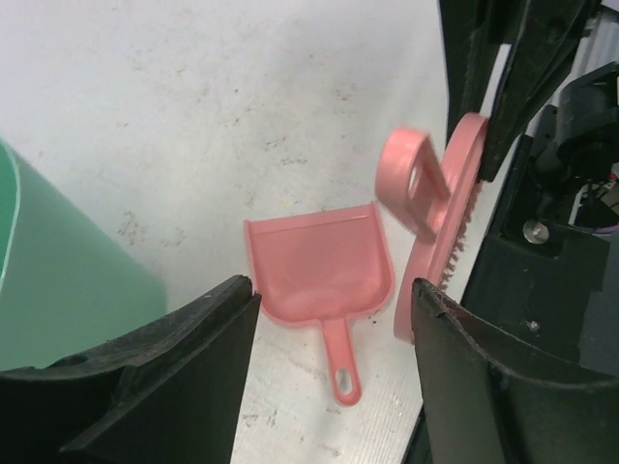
<question>What's the distance to the spot at column 202, row 308 from the camera position? [inches]</question>
<answer>~4.3 inches</answer>
<question>Do you think the spot at column 149, row 365 or the spot at column 210, row 120 is closer to the camera?</question>
<answer>the spot at column 149, row 365</answer>
<question>Am I right that the spot at column 577, row 374 is closer to the camera than the spot at column 143, row 38, or not?</question>
<answer>yes</answer>
<question>How distant is the spot at column 210, row 120 from the spot at column 149, row 365? [inches]</question>
<answer>~18.2 inches</answer>
<question>Tell me how far into the scene the spot at column 40, row 153 sits, measured from the camera. [inches]</question>
<answer>~19.0 inches</answer>
<question>The spot at column 427, row 48 — depth? [inches]</question>
<answer>~21.4 inches</answer>
